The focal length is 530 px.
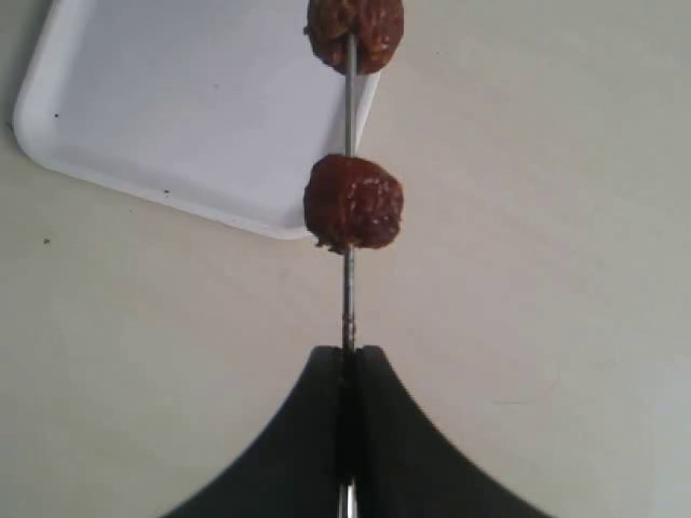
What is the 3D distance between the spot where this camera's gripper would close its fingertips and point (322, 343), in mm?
187

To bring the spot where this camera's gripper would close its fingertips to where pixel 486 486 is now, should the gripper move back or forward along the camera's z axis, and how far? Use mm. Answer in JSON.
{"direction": "back", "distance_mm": 53}

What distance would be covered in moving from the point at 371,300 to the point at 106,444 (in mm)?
171

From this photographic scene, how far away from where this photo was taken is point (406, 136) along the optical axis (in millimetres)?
311

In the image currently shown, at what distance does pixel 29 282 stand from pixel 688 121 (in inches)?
15.35

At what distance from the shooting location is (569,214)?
0.306m

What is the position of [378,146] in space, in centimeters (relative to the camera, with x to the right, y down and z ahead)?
(2.0, -5.3, 31.1)

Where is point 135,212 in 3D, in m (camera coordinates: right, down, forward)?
(-0.121, -0.015, 0.312)

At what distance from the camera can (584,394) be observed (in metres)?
0.299

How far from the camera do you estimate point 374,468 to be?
72mm

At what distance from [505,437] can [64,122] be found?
311 mm

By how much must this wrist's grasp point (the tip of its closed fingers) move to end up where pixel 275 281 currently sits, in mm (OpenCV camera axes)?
(-41, -9, 187)

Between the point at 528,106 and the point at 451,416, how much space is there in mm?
183

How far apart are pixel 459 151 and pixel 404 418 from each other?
24.4 cm

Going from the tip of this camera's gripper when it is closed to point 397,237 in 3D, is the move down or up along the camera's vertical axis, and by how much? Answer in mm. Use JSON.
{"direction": "up", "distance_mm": 33}

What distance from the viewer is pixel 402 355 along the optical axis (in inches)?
11.92

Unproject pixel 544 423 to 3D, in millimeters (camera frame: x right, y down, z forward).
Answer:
(112, 104, 299)

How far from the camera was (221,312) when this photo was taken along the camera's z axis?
0.307 metres

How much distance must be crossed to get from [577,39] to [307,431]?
12.08 inches

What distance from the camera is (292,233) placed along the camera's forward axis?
11.81 inches

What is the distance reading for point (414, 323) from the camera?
0.304 m

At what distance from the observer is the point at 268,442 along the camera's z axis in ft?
0.257
